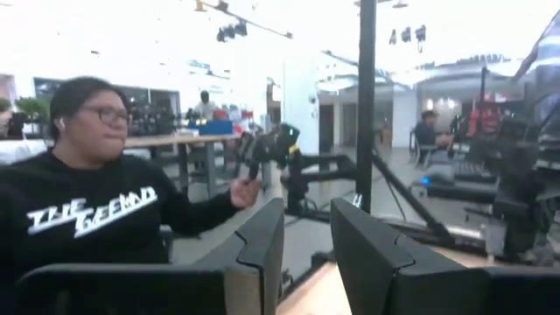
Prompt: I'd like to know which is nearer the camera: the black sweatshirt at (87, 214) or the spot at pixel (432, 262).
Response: The spot at pixel (432, 262) sits closer.

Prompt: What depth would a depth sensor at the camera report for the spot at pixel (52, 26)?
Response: I'd say 3.47 m.

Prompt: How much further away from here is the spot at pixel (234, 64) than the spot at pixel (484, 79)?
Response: 1.33 m.

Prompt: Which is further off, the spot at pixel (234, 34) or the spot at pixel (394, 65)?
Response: Probably the spot at pixel (234, 34).

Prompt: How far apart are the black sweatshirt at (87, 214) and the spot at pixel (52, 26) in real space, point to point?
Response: Somewhere around 4.16 m.

